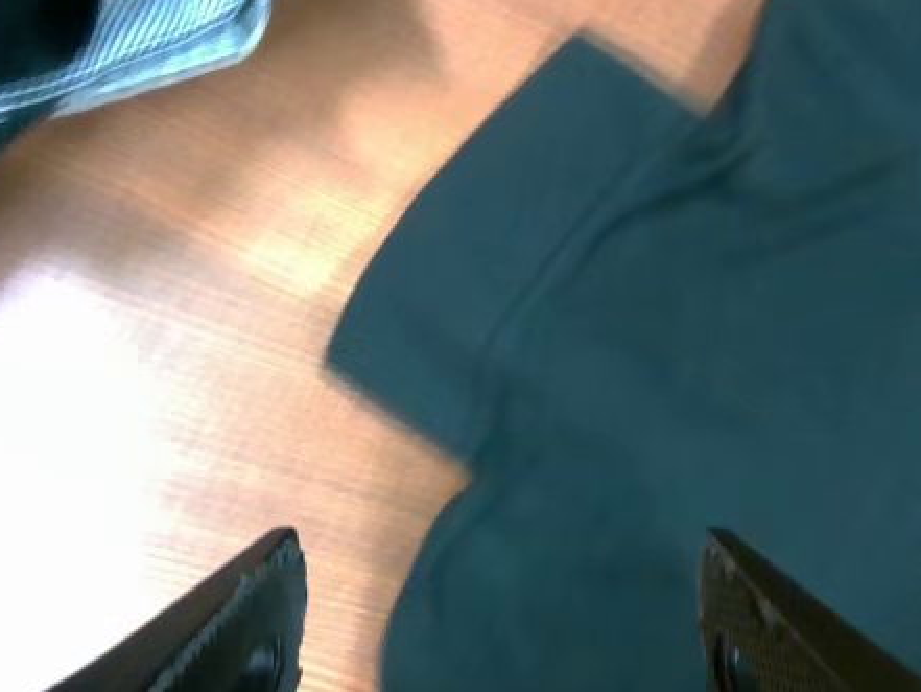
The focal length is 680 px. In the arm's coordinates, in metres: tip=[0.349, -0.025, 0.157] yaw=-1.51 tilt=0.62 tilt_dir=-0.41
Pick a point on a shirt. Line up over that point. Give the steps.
Shirt: pixel (840, 320)
Going straight down, the gripper lands at: (366, 446)
Gap right in the picture ~ 0.224 m
Gap up in the picture ~ 0.055 m
Picture right, in the arm's axes = (cos(yaw), sin(yaw)) = (cos(-1.51), sin(-1.51)) = (0.061, -0.998)
Picture up, in the arm's axes = (-sin(yaw), cos(yaw)) = (0.998, 0.061)
Move = gap right * picture right + gap up * picture up = 0.224 * (0.061, -0.998) + 0.055 * (0.998, 0.061) = (0.069, -0.220) m
Goal = tip + move = (0.349, -0.025) + (0.069, -0.220) = (0.418, -0.245) m
Distance to move = sqrt(0.069**2 + (-0.220)**2) = 0.231 m
Lined up already (within 0.02 m)? 0.231 >= 0.02, so no
